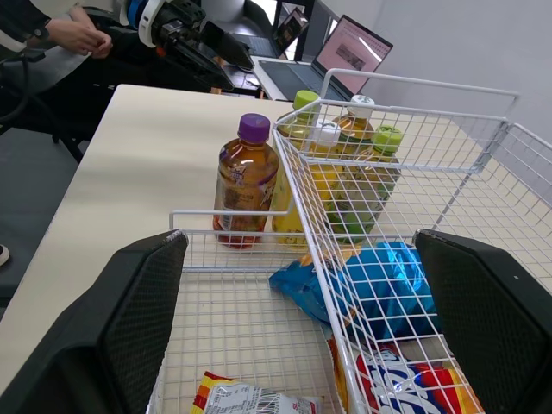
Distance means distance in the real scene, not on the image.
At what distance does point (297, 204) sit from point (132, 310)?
0.135m

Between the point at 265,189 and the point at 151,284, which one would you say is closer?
the point at 151,284

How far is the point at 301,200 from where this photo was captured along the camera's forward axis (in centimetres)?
19.6

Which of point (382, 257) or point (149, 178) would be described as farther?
point (149, 178)

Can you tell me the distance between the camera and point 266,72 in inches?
45.83

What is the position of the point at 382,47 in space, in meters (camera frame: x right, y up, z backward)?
(0.328, 0.503, -1.049)

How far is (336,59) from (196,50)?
97.2 cm

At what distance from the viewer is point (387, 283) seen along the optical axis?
0.838 ft

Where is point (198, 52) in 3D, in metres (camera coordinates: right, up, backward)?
(-0.079, 0.157, -0.337)

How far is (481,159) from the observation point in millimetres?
314

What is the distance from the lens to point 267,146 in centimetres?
33.6

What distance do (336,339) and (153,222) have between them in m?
0.315

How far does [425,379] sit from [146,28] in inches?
15.56

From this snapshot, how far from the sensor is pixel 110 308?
5.9cm

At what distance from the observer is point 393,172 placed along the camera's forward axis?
355 millimetres

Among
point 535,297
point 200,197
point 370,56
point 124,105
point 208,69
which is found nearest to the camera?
point 535,297

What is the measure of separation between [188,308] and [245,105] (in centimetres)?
45.5

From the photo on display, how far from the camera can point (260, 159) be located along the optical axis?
1.071 feet

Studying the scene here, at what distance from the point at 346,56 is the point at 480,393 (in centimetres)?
123.9

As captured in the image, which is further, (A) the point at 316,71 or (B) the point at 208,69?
(A) the point at 316,71

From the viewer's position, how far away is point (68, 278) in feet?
1.057

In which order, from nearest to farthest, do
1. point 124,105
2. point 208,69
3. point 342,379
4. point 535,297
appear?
point 535,297
point 342,379
point 208,69
point 124,105

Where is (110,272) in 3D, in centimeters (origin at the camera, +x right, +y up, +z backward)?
(-3.4, -1.3, -6.8)
